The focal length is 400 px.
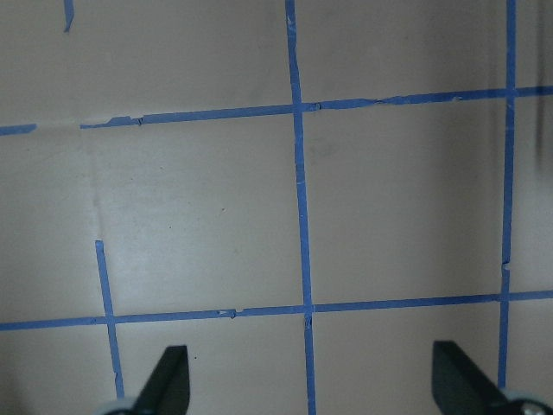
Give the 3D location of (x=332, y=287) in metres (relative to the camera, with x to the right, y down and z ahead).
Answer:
(0.066, 0.097, 0.490)

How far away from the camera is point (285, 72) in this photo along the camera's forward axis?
1.470 feet

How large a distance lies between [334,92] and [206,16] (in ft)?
0.54

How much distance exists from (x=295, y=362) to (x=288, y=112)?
308 mm

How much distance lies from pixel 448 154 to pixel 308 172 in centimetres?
16.0

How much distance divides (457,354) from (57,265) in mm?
490

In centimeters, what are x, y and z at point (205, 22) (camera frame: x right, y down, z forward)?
(-8.0, -20.3, 44.1)

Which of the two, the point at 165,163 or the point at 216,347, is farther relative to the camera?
the point at 216,347

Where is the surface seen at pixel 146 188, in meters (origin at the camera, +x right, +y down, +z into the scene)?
(-0.155, -0.023, 0.474)

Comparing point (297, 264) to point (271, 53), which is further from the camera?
point (297, 264)

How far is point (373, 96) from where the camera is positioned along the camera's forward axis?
0.45 m

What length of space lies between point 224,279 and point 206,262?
0.101 ft

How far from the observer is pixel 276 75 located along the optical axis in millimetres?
449

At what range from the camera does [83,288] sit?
19.56 inches

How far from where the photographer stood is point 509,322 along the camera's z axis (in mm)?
493

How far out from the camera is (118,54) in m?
0.45

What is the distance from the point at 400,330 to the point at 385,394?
89 millimetres

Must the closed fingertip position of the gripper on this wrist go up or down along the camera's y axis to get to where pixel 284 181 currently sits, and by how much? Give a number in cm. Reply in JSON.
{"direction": "up", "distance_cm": 8.7}

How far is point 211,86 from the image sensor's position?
0.45m

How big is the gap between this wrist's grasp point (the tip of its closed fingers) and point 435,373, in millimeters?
47

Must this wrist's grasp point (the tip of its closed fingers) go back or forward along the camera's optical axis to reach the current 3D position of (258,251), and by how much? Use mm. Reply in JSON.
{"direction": "forward", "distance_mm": 324}

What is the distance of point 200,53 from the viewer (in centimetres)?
44.6

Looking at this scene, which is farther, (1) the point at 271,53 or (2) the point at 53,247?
(2) the point at 53,247

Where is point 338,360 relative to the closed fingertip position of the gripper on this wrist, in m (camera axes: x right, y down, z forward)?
(0.064, 0.135, 0.347)

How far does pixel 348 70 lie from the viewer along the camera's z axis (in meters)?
0.45
